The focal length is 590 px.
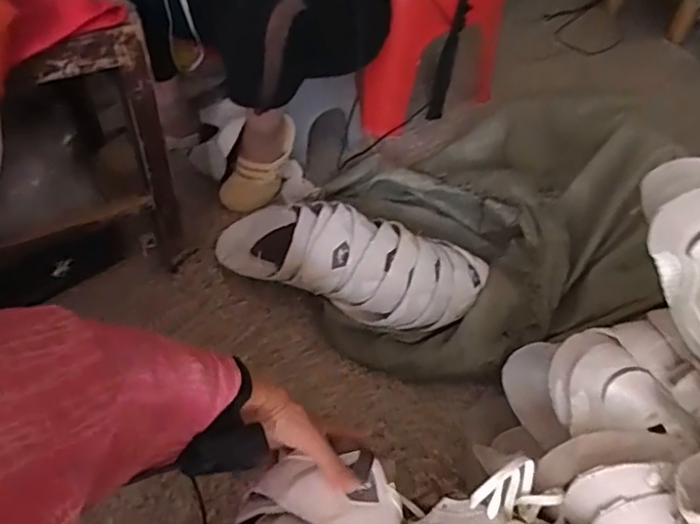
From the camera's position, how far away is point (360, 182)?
3.814 feet

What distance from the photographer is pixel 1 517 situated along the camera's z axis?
239 millimetres

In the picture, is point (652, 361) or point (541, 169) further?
point (541, 169)

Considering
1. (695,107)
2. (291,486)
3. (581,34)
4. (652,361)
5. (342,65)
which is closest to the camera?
(291,486)

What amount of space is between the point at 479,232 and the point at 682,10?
1.135 m

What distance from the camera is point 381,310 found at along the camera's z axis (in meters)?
0.929

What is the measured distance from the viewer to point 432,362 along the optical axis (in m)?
0.911

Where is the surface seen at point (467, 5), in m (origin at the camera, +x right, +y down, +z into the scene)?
(0.251, -0.550, 1.256)

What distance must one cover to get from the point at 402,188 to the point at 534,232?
274 mm

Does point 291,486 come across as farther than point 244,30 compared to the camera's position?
No

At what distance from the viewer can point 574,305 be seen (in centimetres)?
97.1

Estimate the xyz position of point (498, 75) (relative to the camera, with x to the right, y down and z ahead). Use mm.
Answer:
(389, -488, 1534)

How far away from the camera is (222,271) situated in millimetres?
1040

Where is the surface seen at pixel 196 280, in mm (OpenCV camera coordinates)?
(-272, 32, 1038)

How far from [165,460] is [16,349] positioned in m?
0.187

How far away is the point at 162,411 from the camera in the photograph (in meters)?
0.394

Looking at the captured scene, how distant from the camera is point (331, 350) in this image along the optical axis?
3.160 ft

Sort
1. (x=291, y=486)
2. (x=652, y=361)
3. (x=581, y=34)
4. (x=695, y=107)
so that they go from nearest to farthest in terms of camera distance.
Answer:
(x=291, y=486)
(x=652, y=361)
(x=695, y=107)
(x=581, y=34)

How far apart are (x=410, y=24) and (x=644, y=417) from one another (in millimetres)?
938

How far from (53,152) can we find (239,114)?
322 millimetres

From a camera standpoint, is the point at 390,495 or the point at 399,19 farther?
the point at 399,19

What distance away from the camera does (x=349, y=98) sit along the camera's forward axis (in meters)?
1.179

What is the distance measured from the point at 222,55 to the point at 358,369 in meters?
0.619
